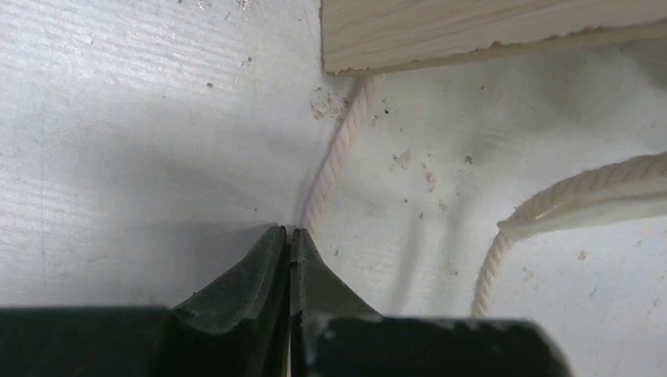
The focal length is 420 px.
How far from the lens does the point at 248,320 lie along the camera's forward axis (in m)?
0.068

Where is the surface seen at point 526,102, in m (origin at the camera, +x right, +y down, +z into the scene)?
(0.084, -0.037, 0.188)

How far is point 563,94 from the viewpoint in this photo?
197mm

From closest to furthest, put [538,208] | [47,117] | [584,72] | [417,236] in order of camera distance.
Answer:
[47,117] < [538,208] < [417,236] < [584,72]

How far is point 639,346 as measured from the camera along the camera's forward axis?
0.851ft

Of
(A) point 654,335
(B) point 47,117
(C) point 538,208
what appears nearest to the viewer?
(B) point 47,117

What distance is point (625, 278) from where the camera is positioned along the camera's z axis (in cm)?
24.1

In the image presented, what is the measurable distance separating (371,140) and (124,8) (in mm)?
93

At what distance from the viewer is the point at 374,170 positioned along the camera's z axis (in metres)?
0.163

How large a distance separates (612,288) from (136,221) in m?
0.245

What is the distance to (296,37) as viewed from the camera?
141 mm

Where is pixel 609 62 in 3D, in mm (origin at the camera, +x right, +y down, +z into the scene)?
(129, -59, 205)

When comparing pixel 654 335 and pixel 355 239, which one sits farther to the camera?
pixel 654 335

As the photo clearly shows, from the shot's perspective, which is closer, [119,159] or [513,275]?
[119,159]

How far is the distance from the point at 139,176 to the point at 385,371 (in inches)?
4.66

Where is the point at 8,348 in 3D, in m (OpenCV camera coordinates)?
(-0.025, 0.012, 0.030)

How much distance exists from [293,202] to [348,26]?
0.205 feet

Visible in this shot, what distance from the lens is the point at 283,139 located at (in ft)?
0.477

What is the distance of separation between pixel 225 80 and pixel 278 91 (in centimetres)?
1.8

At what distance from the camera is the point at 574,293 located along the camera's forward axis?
0.226 m

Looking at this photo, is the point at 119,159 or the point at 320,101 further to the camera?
the point at 320,101

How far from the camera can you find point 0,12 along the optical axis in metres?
0.106
